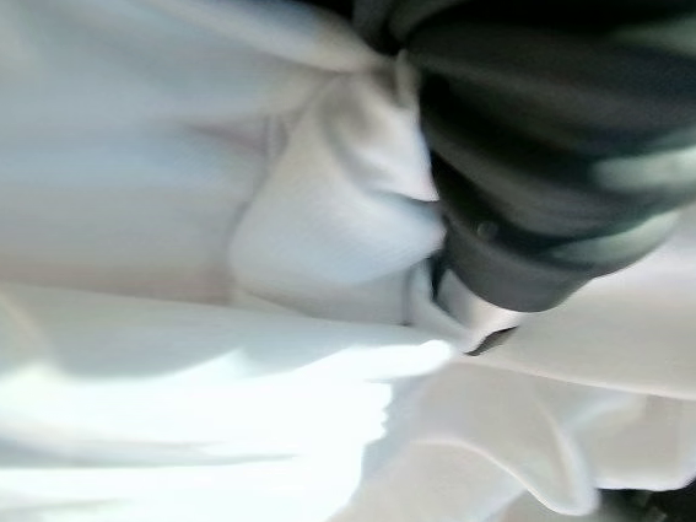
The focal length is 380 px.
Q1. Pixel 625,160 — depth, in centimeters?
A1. Approximately 6.8 centimeters

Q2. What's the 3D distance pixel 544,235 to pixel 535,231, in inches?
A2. Approximately 0.1 inches

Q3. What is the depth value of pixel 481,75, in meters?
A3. Approximately 0.068 meters

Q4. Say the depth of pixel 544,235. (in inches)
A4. Approximately 3.4 inches

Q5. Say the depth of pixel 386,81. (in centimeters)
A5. Approximately 8.3 centimeters

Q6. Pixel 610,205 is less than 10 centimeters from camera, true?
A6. Yes

